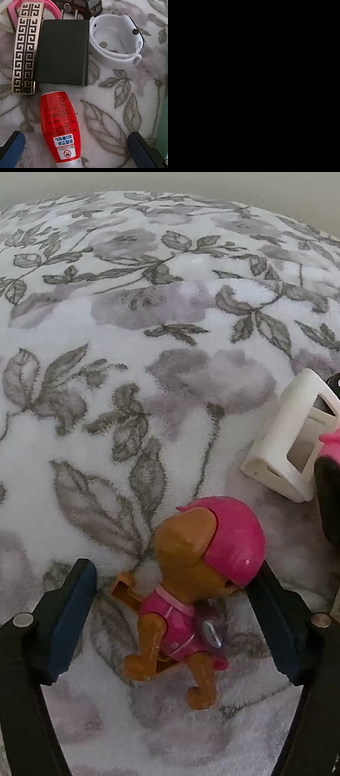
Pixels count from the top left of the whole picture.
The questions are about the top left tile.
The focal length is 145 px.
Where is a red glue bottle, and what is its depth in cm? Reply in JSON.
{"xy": [60, 122], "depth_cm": 10.0}
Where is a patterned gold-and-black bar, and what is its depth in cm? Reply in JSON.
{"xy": [26, 49], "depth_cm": 10.7}
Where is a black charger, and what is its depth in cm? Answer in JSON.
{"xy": [63, 52], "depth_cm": 10.0}
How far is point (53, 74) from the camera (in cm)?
10.0
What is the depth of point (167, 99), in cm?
11.5
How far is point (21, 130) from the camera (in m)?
0.116
